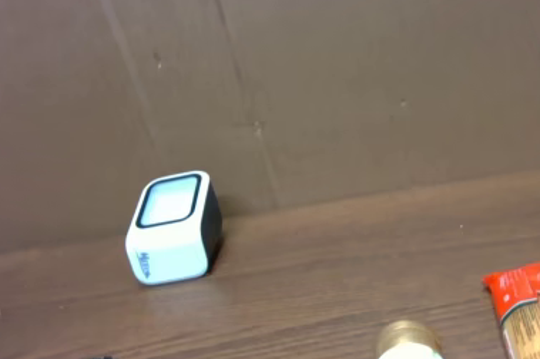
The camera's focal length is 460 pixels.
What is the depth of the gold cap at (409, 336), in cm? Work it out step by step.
Real span: about 3.7 cm
Edges: (378, 340), (434, 334)
Apparent span = sqrt((434 - 378)^2 + (340 - 334)^2) = 56 px
Distance from the camera = focal length * real span / apparent span = 460 * 3.7 / 56 = 30.4 cm
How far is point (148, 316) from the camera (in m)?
0.475
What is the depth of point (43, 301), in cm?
55.7
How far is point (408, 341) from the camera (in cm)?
29.0
